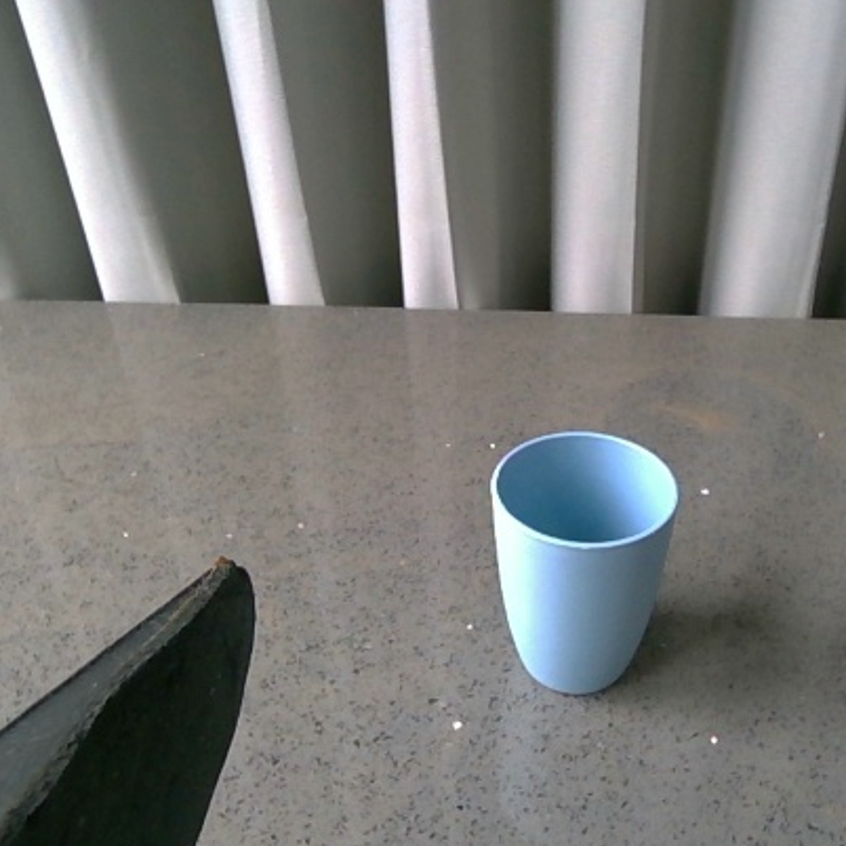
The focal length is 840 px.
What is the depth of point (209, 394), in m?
0.625
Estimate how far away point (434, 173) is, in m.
0.664
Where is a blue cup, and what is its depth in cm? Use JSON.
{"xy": [583, 501], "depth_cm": 39.3}
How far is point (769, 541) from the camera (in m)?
0.479
